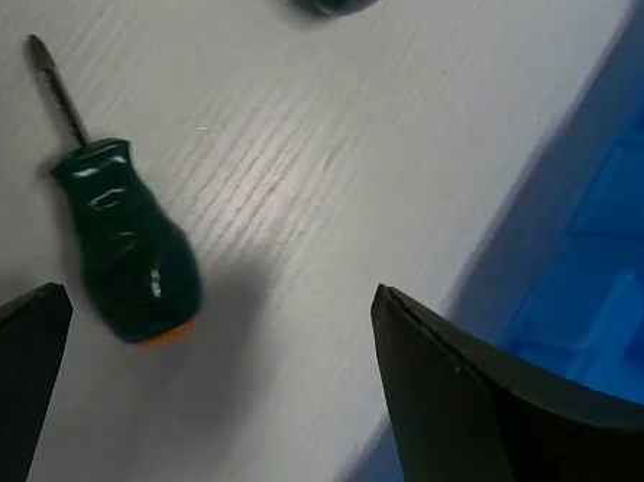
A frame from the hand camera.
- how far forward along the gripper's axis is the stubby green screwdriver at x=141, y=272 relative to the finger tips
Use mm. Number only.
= 10
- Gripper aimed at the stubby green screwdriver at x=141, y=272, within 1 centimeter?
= No
